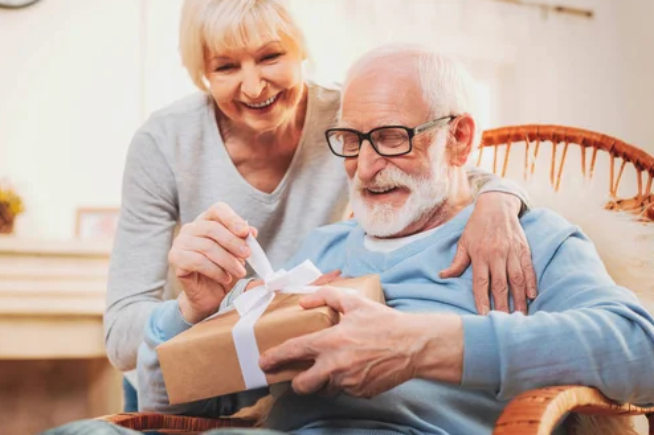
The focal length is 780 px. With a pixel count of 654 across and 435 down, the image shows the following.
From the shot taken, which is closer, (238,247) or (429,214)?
(238,247)

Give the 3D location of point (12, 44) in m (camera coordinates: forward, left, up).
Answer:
(2.88, 1.17, 0.64)

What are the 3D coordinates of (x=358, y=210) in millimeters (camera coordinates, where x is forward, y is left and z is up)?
(1276, -51, 11)

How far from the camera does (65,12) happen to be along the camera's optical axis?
2.95m

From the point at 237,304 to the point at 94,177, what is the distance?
2.07 metres

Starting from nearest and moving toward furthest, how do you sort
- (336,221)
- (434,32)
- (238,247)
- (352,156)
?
(238,247) < (352,156) < (336,221) < (434,32)

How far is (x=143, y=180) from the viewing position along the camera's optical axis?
1.52 metres

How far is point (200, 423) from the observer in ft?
3.87

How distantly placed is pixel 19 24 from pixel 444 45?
1.87 m

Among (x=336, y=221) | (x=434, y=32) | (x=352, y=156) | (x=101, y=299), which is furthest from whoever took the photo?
(x=434, y=32)

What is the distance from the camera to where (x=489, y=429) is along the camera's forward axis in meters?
1.07

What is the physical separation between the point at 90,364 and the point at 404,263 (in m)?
2.00

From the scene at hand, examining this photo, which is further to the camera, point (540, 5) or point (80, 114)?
point (540, 5)

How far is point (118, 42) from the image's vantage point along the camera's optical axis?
3023 millimetres

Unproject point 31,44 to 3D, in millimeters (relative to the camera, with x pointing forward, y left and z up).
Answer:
(2895, 1104, 647)

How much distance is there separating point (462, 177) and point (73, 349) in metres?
1.66

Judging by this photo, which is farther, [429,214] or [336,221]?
[336,221]

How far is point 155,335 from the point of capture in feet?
3.87

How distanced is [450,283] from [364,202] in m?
0.20

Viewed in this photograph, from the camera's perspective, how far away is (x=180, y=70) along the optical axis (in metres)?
3.12

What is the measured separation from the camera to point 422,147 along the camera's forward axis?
1247mm

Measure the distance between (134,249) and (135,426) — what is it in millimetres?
474

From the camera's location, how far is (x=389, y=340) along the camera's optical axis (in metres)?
0.92
